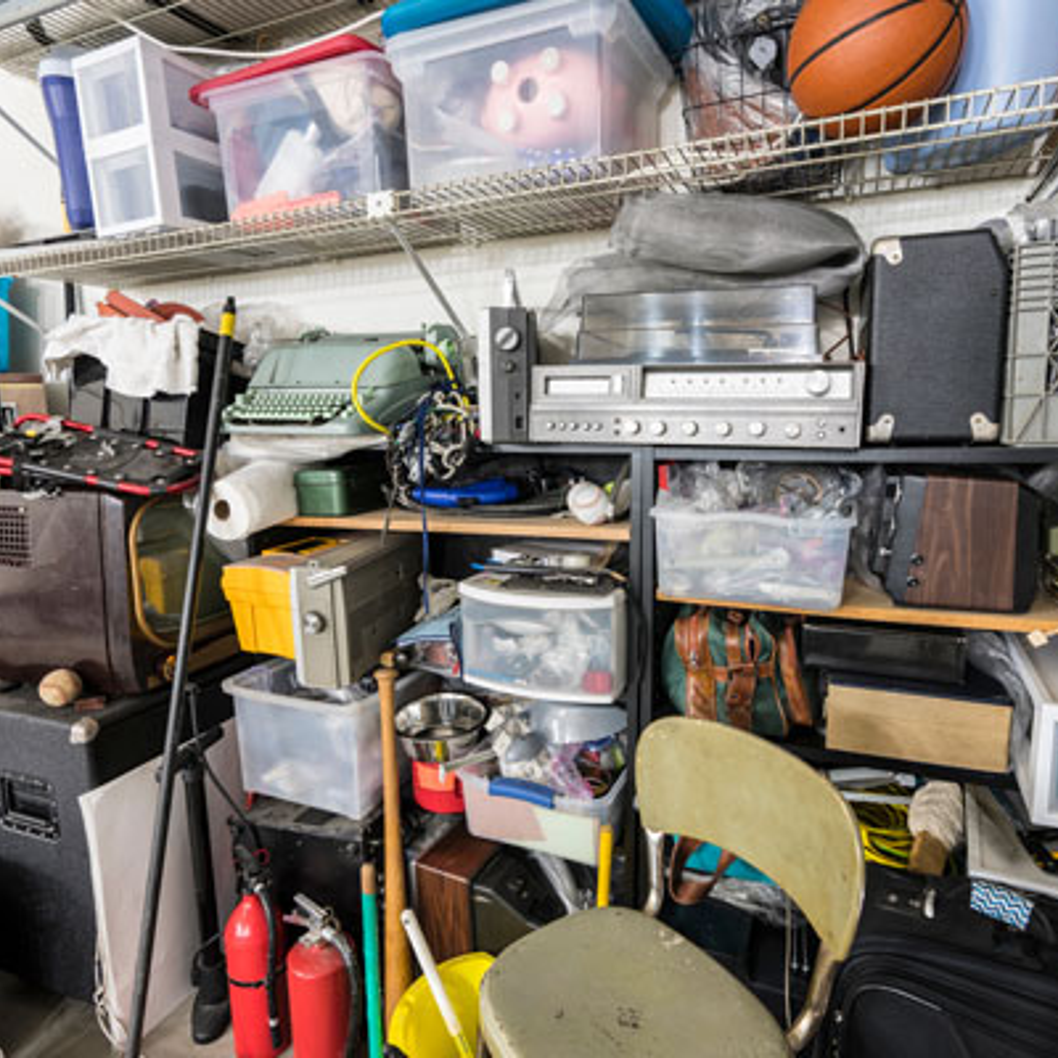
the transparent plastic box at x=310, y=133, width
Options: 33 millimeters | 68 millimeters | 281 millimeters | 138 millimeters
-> 281 millimeters
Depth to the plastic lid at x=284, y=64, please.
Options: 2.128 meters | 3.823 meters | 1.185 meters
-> 1.185 meters
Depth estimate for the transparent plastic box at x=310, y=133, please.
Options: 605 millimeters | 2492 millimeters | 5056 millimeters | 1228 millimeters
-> 1228 millimeters
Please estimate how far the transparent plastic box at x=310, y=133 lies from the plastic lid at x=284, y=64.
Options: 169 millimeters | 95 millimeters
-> 95 millimeters
